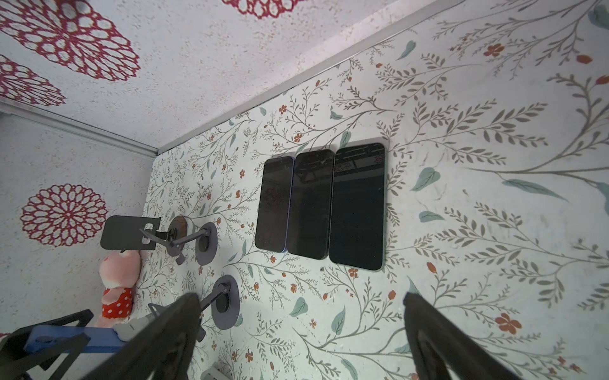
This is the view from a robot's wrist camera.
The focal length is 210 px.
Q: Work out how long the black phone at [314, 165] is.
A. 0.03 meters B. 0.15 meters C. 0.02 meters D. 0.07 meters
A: B
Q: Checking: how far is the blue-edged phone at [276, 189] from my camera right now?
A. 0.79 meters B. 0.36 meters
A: B
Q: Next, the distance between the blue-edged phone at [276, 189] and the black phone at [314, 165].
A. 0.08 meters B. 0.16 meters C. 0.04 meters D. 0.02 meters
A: A
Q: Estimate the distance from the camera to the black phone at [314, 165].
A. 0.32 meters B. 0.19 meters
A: A
